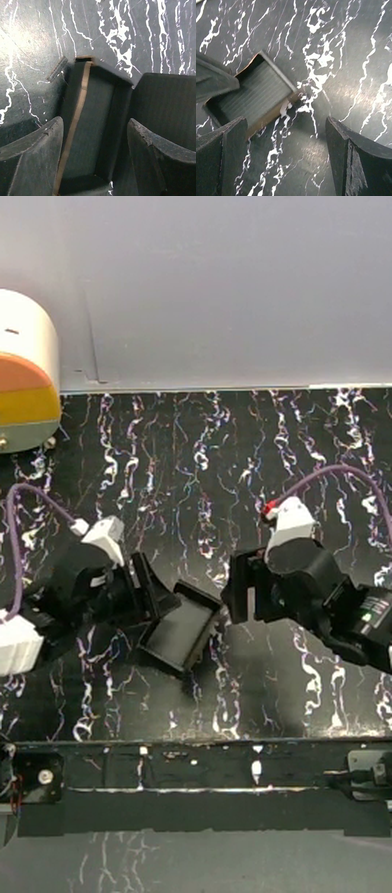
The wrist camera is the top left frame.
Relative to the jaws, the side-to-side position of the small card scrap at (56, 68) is thirty-eight millimetres left.
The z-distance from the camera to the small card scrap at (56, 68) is one hundred seventy-five millimetres.
